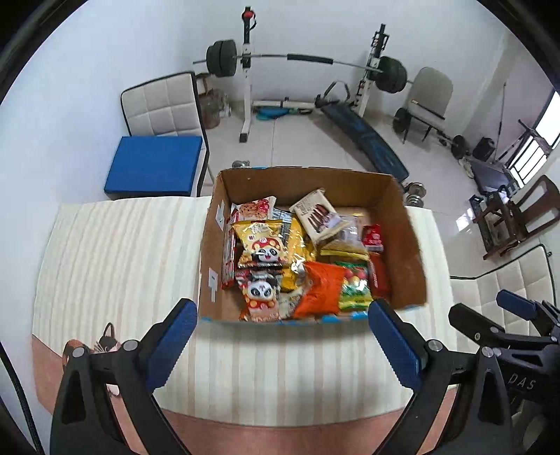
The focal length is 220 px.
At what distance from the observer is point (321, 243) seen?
1.241ft

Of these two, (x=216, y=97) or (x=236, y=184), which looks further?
(x=216, y=97)

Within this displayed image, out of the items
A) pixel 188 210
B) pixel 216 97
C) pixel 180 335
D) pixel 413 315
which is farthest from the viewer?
pixel 216 97

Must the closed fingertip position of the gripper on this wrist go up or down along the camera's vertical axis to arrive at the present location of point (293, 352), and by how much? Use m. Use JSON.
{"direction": "down", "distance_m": 0.165}

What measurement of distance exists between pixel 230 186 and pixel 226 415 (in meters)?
0.430

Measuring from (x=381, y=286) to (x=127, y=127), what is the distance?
124.1 centimetres

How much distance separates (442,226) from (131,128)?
217.0 centimetres

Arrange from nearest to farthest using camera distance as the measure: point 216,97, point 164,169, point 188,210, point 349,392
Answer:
point 349,392 → point 188,210 → point 164,169 → point 216,97

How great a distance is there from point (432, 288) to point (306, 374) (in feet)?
1.091

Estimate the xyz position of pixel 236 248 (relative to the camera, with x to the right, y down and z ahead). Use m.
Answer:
(-0.075, 0.017, 0.353)

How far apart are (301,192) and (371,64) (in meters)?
1.627

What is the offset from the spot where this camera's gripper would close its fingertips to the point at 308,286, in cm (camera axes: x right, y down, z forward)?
(4.4, 4.3, 20.6)

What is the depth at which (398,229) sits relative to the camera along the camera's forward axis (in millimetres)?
364

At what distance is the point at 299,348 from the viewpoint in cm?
33.9

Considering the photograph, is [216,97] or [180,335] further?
[216,97]

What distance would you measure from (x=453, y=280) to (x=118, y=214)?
1.224m

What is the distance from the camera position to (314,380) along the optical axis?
31.3 cm

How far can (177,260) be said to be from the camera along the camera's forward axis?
1.325ft

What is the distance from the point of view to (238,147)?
5.263ft

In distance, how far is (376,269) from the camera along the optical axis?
1.199 ft

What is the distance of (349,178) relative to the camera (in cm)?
38.3

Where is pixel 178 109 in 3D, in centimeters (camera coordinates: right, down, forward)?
(-47.1, -59.2, 77.9)

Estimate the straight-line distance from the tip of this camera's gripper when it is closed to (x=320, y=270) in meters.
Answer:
0.209

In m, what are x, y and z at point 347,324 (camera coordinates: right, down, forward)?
(0.122, 0.159, 0.359)

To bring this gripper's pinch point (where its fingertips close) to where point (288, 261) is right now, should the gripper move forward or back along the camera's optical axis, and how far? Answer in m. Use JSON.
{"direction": "forward", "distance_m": 0.230}

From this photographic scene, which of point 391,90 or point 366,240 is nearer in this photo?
point 366,240

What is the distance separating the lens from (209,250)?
1.053 ft
